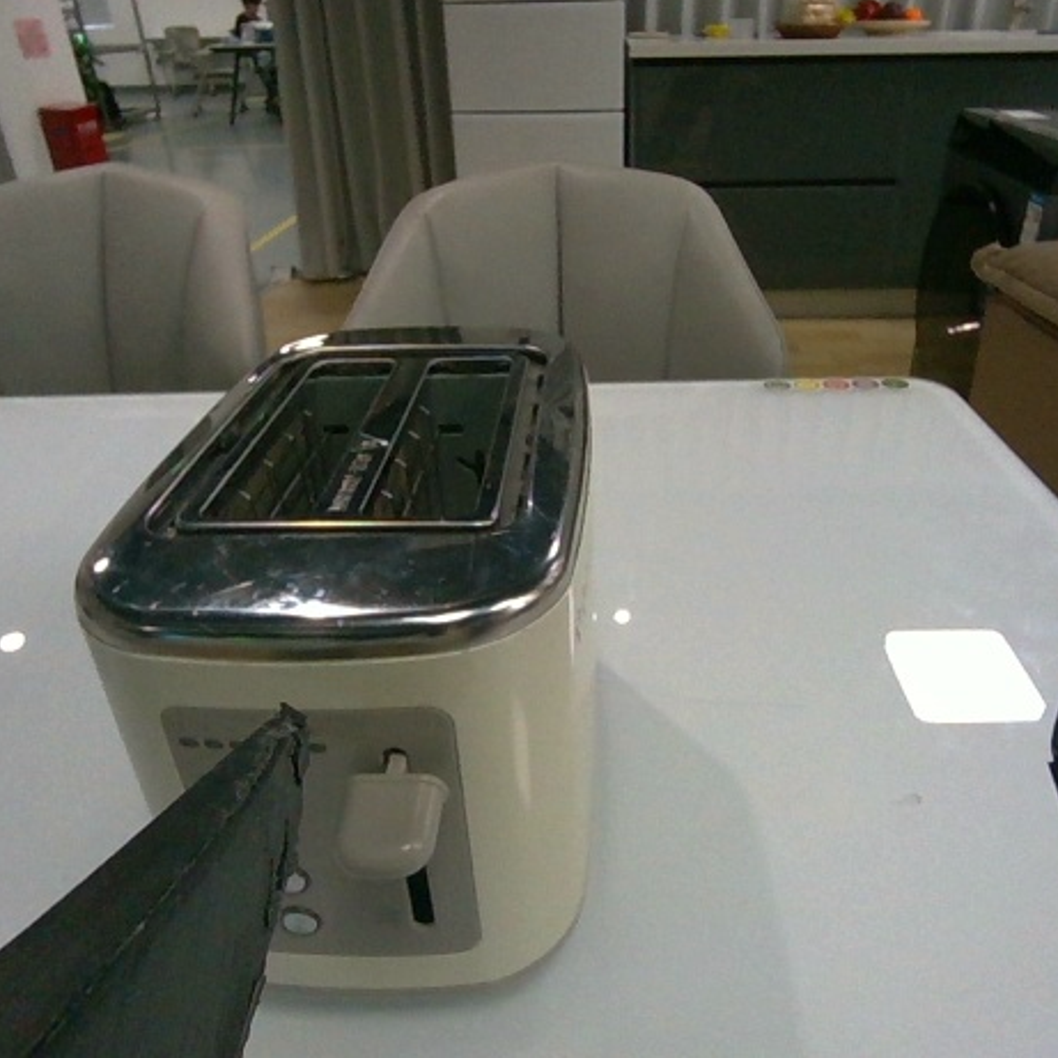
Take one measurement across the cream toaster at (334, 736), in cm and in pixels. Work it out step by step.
Physical size ≈ 27.3 cm
Endpoints: (330, 337), (337, 989)
Size in pixels = √((337 − 330)² + (989 − 337)²) = 652 px
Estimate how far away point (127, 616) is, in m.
0.248
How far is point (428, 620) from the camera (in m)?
0.245
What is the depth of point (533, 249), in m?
1.012
